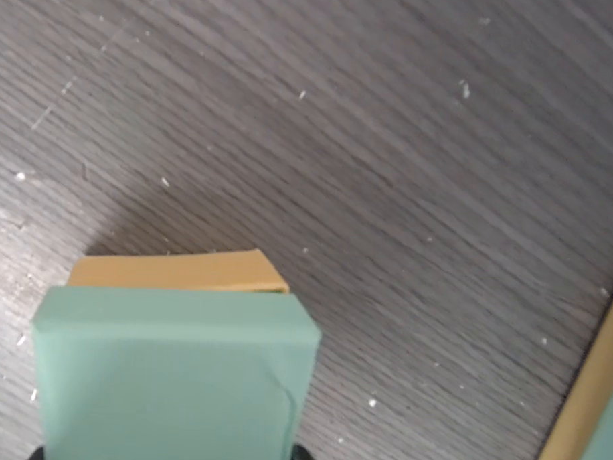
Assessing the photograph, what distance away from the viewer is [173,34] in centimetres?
10.1

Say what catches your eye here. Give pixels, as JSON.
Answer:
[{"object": "mint box", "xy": [168, 415]}]

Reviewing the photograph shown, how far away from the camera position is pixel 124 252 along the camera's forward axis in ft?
0.363

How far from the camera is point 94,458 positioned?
0.227 ft

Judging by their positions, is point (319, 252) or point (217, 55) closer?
point (217, 55)

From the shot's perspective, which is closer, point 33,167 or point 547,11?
point 33,167

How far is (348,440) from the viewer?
14.4cm

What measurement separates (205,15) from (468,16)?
63mm

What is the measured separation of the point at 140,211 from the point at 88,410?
0.053 metres

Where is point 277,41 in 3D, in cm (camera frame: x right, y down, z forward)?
(-0.7, -4.2, 10.8)

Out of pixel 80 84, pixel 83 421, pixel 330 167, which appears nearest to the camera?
pixel 83 421

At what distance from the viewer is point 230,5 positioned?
103 mm

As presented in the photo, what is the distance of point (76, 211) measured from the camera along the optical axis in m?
0.105

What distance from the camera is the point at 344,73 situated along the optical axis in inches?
4.52

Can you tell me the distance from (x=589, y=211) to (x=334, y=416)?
8.5 centimetres

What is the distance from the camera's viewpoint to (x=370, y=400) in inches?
5.58

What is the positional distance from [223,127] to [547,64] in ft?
0.262

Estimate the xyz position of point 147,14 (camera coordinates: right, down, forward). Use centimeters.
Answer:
(-3.7, -4.7, 9.8)
